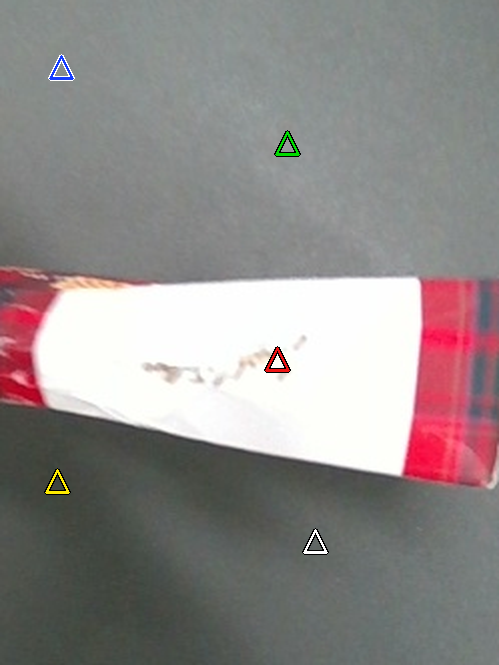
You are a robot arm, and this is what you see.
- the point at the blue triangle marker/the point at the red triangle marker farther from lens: the point at the blue triangle marker
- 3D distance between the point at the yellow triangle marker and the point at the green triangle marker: 0.137 m
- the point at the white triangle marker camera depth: 0.252 m
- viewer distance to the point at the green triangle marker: 0.262 m
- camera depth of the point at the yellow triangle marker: 0.259 m
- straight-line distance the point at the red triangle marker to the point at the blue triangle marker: 0.170 m
